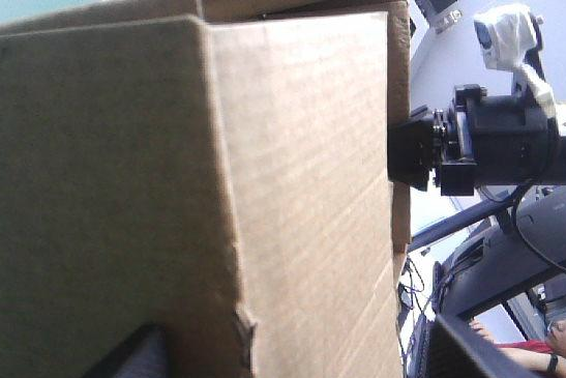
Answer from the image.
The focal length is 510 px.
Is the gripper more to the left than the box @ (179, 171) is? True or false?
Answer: false
